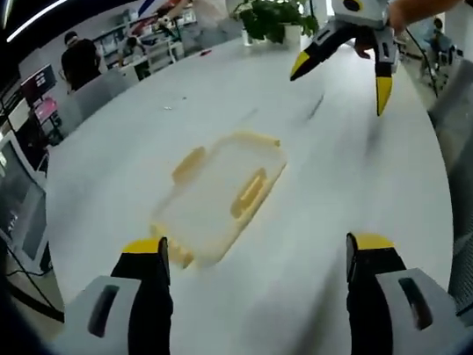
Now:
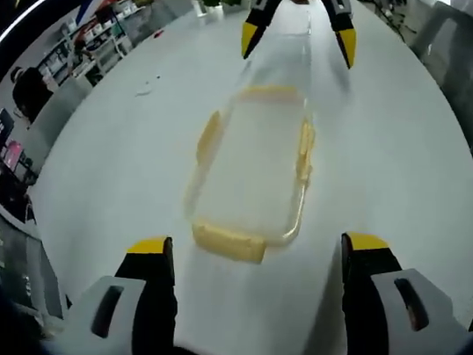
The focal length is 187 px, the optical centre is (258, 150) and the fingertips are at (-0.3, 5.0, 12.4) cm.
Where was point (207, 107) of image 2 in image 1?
[205, 138]
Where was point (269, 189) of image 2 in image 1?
[214, 219]
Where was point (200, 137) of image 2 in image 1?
[179, 165]
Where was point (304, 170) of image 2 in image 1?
[244, 213]
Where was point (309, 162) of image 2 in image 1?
[254, 206]
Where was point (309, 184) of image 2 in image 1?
[247, 225]
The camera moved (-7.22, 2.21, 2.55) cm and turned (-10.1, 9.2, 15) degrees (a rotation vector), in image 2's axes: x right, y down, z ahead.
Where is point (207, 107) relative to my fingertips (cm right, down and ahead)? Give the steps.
In image 1: (205, 138)
Lens distortion: small
Corrected for the turn = (205, 138) rotated by (10.1, -9.2, -15) degrees = (163, 122)
Parallax in x = 163 − 207 = -44 px
Pixels from centre = 163 − 258 = -95 px
Depth = (focal length × move right − pixels from centre × move ahead) / parallax = (187 × (-7.22) − (-95) × 2.55) / (-44) = (-1350.14 − (-242.25)) / (-44) = -1107.89 / (-44) = 25.2 cm
Right of the camera ≈ -7.2 cm
Down from the camera ≈ -6.1 cm
From the fingertips = (right, down, depth) − fingertips = (-7.2, -6.1, 25.2) − (-0.3, 5.0, 12.4) = (-6.9, -11.1, 12.8) cm
Between the fingers? no
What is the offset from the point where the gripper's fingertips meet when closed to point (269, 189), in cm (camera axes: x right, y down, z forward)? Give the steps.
In image 1: (214, 219)
Lens distortion: small
Corrected for the turn = (214, 219) rotated by (10.1, -9.2, -15) degrees = (200, 199)
Parallax in x = 200 − 269 = -69 px
Pixels from centre = 200 − 258 = -58 px
Depth = (focal length × move right − pixels from centre × move ahead) / parallax = (187 × (-7.22) − (-58) × 2.55) / (-69) = (-1350.14 − (-147.9)) / (-69) = -1202.24 / (-69) = 17.4 cm
Right of the camera = (x − centre x) × depth / focal length = (269 − 258) × 17.4 / 187 = 1.0 cm
Down from the camera = (y − centre y) × depth / focal length = (189 − 150) × 17.4 / 187 = 3.6 cm
From the fingertips = (right, down, depth) − fingertips = (1.0, 3.6, 17.4) − (-0.3, 5.0, 12.4) = (1.3, -1.4, 5.0) cm
Between the fingers? no
